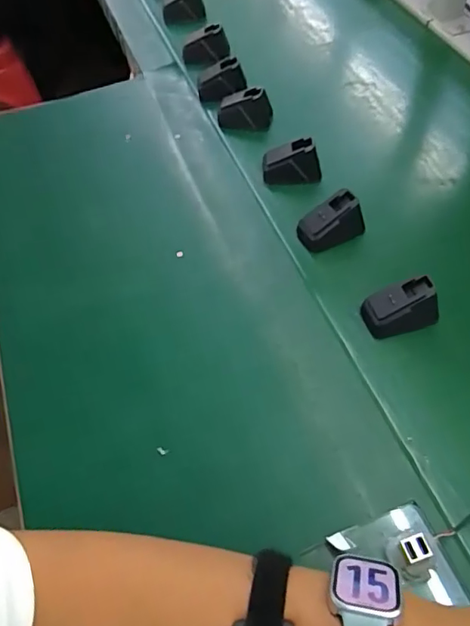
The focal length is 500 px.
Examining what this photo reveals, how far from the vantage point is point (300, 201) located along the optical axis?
23.42 inches

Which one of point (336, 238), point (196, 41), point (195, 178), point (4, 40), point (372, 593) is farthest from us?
point (4, 40)

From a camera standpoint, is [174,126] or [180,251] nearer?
[180,251]

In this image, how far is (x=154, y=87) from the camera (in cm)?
71.8

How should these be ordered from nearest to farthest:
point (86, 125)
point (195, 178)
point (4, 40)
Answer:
point (195, 178) → point (86, 125) → point (4, 40)

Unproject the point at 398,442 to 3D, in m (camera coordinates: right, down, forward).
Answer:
(0.135, 0.107, 0.402)

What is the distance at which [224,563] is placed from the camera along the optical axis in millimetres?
300

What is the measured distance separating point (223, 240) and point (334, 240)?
0.387ft

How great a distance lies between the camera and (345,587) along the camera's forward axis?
27.8 cm

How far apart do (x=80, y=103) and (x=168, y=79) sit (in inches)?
4.89

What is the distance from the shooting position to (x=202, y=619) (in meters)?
0.278

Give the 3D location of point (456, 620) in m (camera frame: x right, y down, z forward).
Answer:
(0.127, 0.175, 0.269)

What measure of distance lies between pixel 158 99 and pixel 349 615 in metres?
0.648

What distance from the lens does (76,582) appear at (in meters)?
0.294

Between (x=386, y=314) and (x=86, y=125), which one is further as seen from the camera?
(x=86, y=125)

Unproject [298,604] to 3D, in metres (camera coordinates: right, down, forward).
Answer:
(0.036, 0.166, 0.275)

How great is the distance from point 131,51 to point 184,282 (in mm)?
477

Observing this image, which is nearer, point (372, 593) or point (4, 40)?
point (372, 593)

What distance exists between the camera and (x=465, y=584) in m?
0.331

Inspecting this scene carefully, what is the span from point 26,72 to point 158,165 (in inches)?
40.92

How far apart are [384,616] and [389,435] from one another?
0.553 feet

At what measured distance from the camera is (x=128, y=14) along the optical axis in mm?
871

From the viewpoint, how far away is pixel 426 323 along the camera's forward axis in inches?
18.32
